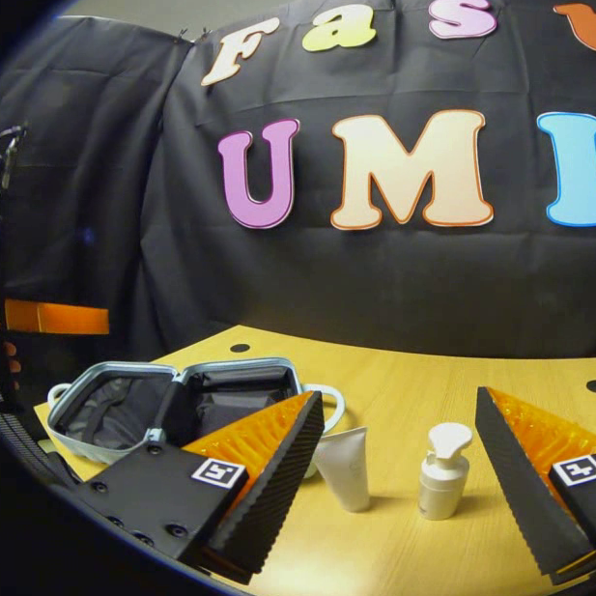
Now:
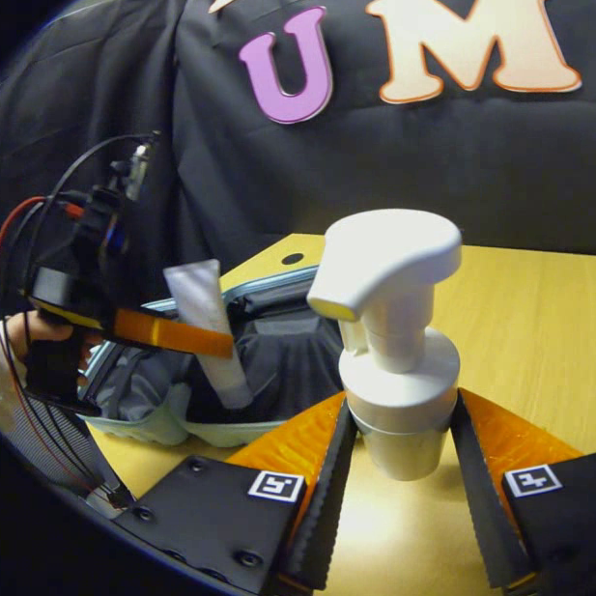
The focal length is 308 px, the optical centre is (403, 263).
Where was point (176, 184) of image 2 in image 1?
[137, 257]
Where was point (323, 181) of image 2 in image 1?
[272, 284]
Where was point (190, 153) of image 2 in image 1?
[155, 229]
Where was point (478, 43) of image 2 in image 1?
[415, 179]
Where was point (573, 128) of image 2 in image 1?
[482, 257]
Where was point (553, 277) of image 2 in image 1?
[460, 377]
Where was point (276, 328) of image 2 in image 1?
[231, 401]
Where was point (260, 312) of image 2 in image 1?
[216, 387]
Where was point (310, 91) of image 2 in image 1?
[274, 202]
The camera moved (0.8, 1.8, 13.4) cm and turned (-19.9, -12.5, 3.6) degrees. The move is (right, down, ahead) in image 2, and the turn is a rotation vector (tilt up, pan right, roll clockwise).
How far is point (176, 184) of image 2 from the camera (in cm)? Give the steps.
Match in image 1: (137, 257)
Lens distortion: too large to triangulate
Depth by eye ≈ 83.6 cm
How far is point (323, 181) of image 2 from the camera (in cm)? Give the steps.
Match in image 1: (272, 284)
Lens distortion: too large to triangulate
Depth by eye ≈ 68.6 cm
